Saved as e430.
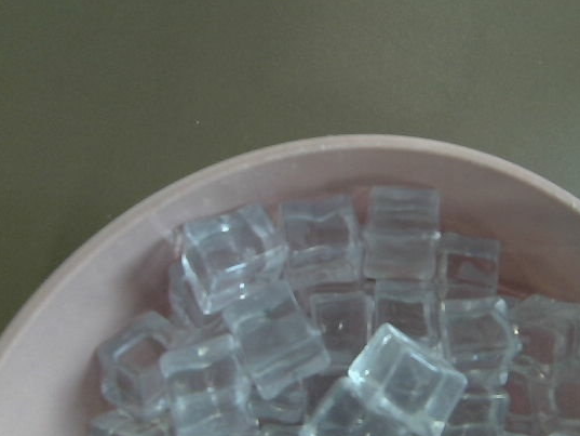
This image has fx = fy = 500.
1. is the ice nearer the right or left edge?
right
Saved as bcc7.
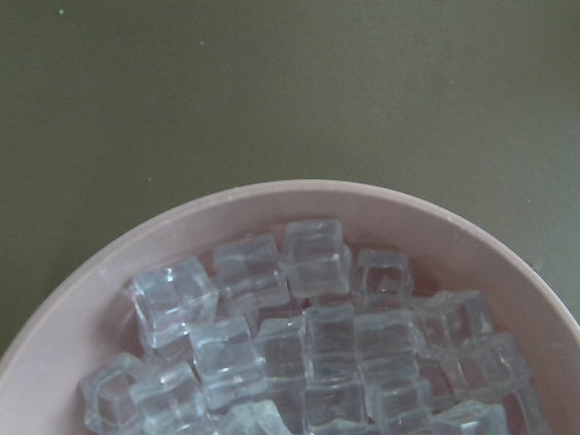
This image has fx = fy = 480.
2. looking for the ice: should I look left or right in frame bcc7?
left
